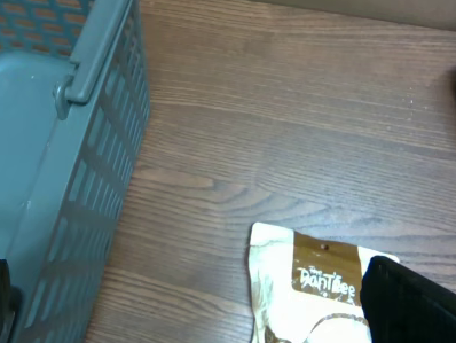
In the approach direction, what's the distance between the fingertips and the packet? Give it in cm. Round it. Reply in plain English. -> Roughly 20 centimeters ahead of the tips.
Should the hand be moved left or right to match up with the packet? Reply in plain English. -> For the packet, it's right.
